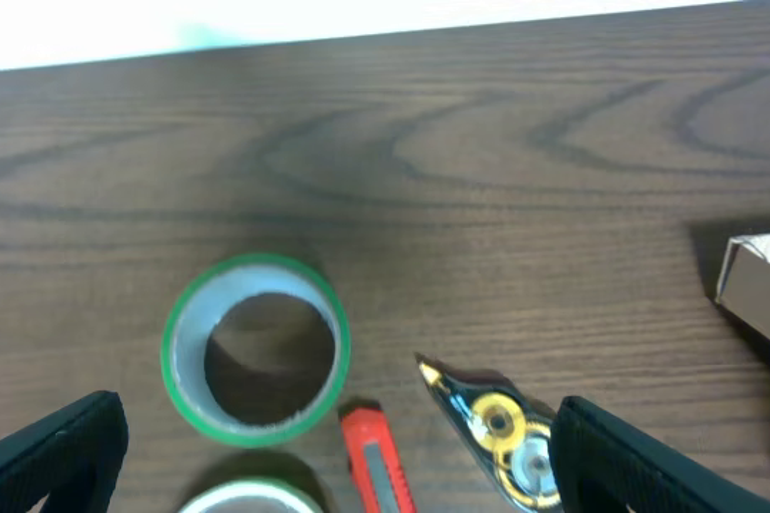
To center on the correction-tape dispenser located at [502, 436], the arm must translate right.
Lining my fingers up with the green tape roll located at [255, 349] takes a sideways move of 1.6 in left.
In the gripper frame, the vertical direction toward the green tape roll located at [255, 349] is down.
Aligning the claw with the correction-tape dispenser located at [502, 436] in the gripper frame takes 3.1 in right and 3.9 in down.
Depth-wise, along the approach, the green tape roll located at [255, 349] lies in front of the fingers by 4.7 in.
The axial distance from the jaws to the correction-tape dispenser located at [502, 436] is 3.4 in.
